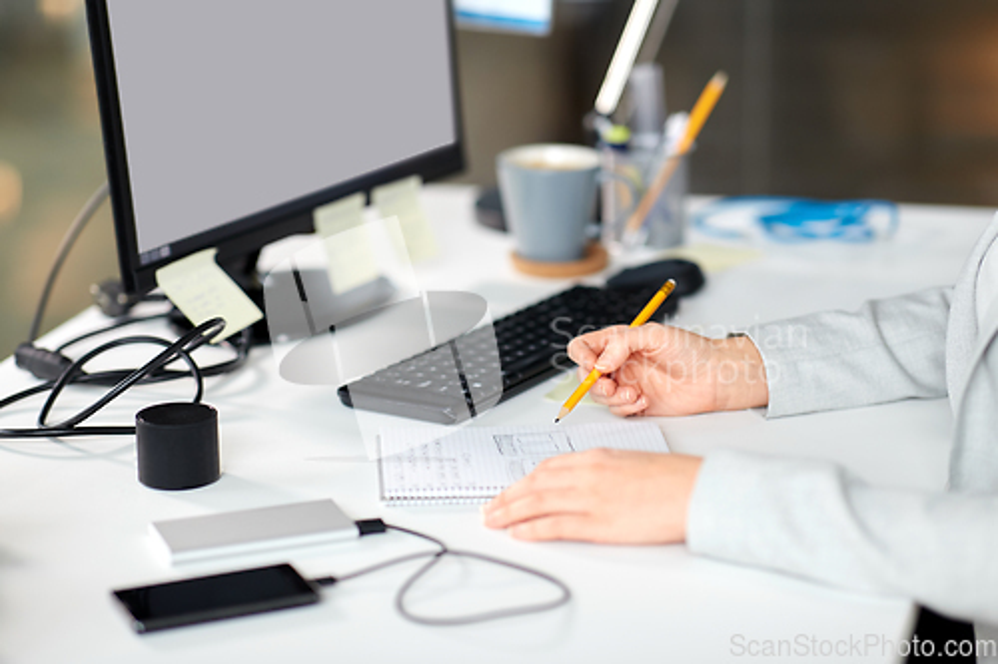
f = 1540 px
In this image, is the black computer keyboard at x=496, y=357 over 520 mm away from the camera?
yes
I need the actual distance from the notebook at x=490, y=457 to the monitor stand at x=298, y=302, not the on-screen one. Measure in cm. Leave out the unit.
22.4
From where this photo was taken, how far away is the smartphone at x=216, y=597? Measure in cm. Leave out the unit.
95.4
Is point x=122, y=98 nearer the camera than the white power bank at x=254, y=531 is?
no
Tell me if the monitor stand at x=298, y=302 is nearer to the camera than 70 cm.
no
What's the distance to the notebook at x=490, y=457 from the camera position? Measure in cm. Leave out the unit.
112.9
